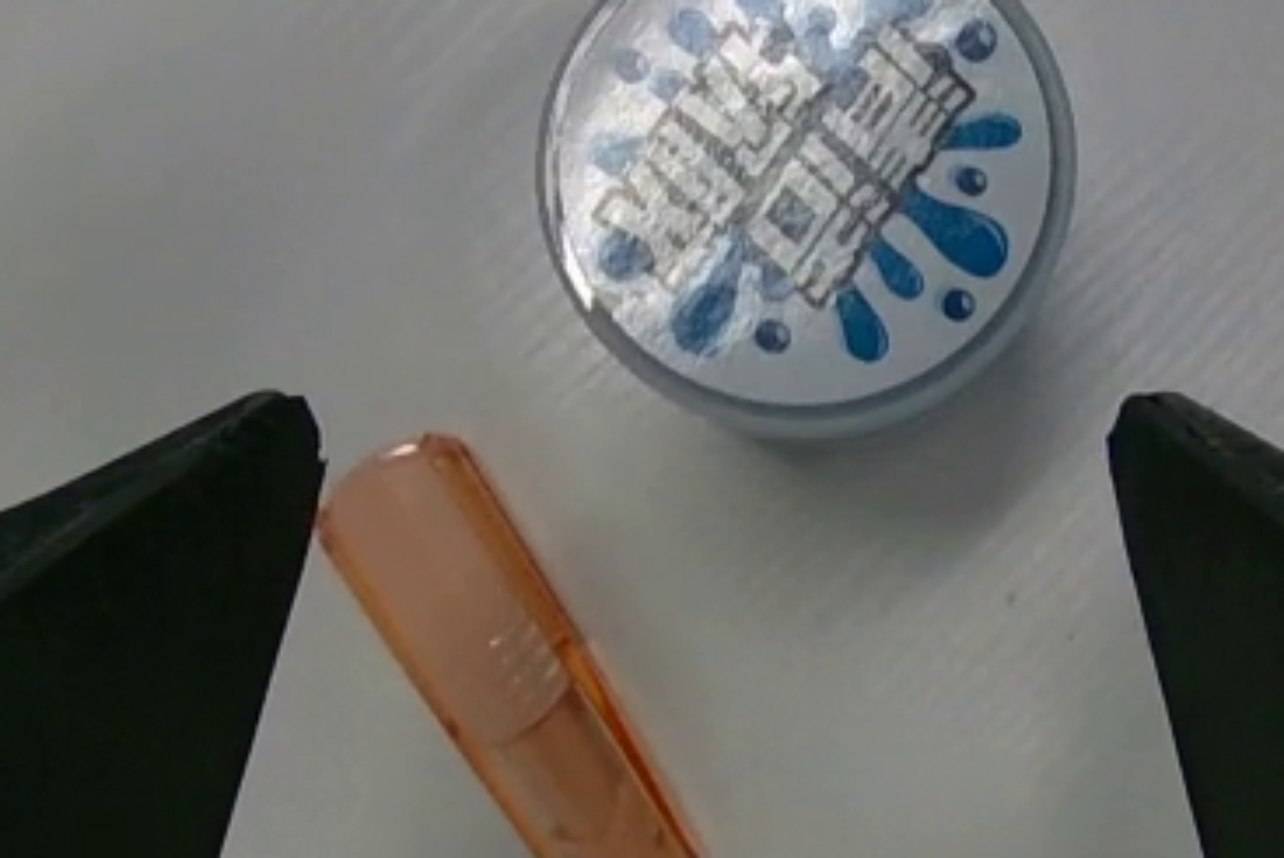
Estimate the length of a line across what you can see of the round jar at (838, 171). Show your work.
Actual size ~ 6.5 cm
Endpoints: (540, 171), (1072, 171)
Size in pixels = 1072 - 540 = 532 px
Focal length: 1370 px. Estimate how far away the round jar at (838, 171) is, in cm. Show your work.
Distance = focal length * actual size / size in pixels = 1370 * 6.5 / 532 = 16.7 cm
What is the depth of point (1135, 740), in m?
0.209
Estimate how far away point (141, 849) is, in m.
0.111
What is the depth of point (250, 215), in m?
0.235
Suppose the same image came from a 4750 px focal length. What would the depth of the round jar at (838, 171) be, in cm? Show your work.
Distance = focal length * actual size / size in pixels = 4750 * 6.5 / 532 = 58.0 cm
